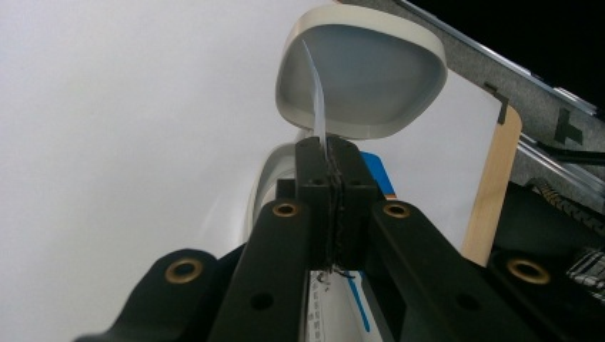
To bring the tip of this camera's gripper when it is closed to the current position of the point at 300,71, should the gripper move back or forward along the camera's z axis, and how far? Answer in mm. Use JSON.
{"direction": "forward", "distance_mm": 34}

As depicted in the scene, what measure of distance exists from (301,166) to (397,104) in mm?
87

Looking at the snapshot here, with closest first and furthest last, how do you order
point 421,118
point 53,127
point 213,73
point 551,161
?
1. point 53,127
2. point 213,73
3. point 421,118
4. point 551,161

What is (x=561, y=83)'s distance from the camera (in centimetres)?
135.0

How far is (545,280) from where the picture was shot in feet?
0.206

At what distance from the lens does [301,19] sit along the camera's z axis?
125mm

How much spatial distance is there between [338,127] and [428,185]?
0.178 metres

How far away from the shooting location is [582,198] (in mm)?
1259

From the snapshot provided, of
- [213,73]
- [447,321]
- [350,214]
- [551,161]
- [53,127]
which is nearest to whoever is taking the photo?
[447,321]

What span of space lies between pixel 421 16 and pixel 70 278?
1.470 metres

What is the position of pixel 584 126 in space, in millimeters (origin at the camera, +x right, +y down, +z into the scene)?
(1295, -208, 1413)

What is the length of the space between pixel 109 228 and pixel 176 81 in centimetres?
14.3

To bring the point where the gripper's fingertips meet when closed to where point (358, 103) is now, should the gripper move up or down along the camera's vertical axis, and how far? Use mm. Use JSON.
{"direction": "up", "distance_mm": 38}

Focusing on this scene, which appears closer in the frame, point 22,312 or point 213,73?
point 22,312

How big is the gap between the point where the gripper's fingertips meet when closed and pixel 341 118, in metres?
0.075

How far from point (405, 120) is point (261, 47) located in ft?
0.703

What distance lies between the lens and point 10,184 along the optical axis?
9.09 inches

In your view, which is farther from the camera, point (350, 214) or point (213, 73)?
point (213, 73)

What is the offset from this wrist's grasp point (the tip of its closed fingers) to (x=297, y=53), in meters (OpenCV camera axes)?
(-0.012, -0.053, 0.023)

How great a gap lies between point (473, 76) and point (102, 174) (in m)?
1.497

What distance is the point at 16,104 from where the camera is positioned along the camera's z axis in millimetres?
251

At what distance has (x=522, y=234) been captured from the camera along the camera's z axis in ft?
1.138

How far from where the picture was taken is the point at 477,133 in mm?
359

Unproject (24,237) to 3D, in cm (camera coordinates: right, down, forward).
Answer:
(-20.0, 4.8, 22.1)

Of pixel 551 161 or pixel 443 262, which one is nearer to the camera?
pixel 443 262

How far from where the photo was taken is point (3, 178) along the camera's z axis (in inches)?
9.09

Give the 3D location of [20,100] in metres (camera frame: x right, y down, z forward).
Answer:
(-0.232, -0.058, 0.253)
